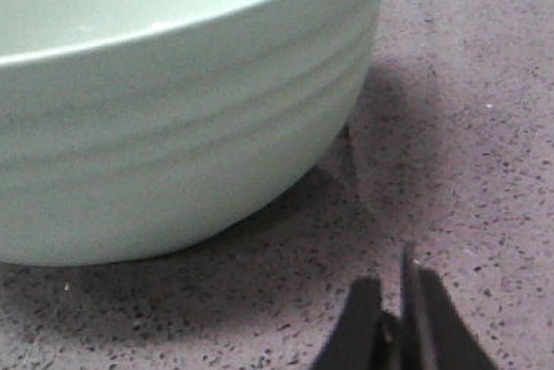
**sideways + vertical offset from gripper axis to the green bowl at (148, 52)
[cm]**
5.5 cm left, 3.3 cm up.

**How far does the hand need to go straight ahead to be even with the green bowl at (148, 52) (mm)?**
54 mm.

